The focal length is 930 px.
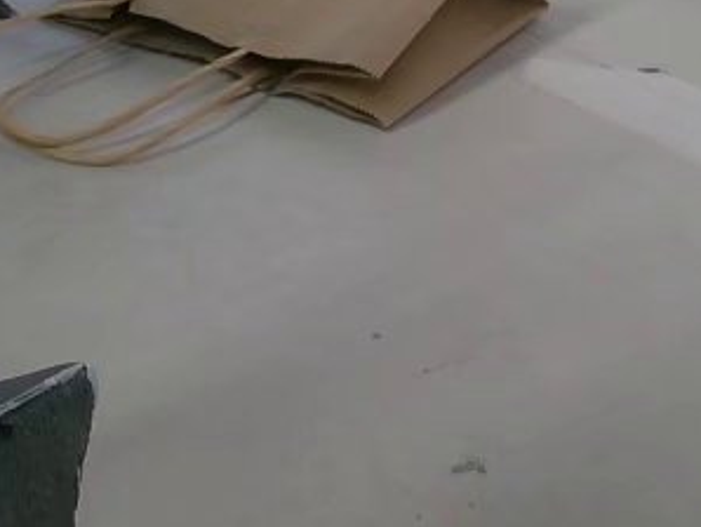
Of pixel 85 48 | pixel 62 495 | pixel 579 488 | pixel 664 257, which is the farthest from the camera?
pixel 85 48

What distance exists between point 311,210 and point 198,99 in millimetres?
88

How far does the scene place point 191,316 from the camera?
0.851 feet

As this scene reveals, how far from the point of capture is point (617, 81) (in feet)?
1.262

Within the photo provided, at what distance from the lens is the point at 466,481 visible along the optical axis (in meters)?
0.213

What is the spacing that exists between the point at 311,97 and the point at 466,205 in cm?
8.6

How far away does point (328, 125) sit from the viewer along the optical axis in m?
0.347

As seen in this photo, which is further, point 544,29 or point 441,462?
point 544,29

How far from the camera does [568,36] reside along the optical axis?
420mm

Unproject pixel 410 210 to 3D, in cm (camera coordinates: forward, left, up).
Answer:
(30.4, -2.0, 1.7)

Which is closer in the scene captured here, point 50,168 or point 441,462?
point 441,462

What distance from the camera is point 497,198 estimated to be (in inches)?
12.20

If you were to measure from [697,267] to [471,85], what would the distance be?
0.438 ft

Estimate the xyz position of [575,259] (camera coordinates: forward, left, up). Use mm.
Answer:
(283, -69, 1)

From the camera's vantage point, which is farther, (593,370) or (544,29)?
(544,29)

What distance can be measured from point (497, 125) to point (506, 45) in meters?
0.076

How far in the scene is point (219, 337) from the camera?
0.253m

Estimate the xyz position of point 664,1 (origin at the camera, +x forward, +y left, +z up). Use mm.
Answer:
(457, -156, 130)

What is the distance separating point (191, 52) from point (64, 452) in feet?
1.037

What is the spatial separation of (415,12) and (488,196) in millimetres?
86

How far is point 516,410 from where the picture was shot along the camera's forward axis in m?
0.232

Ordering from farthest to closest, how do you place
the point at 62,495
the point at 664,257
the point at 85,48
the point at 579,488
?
1. the point at 85,48
2. the point at 664,257
3. the point at 579,488
4. the point at 62,495

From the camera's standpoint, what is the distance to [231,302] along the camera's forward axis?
0.867 ft
